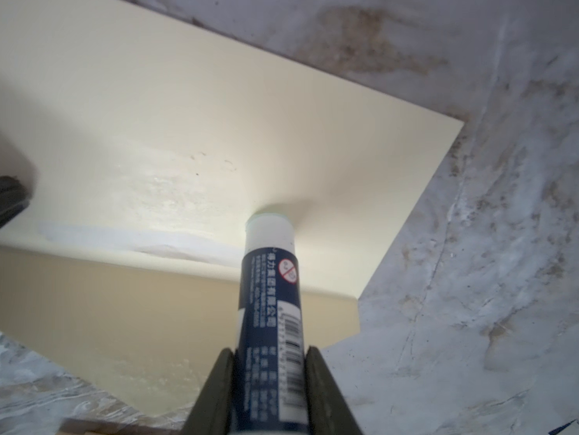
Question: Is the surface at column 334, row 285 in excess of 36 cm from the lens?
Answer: Nope.

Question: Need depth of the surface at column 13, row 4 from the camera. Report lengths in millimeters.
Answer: 75

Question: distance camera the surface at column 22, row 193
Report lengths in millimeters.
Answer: 96

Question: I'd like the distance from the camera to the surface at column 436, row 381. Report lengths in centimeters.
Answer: 24.7

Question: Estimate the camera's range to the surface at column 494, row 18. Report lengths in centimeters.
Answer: 10.4

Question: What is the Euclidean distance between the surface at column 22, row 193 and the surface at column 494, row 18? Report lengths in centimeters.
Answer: 19.4

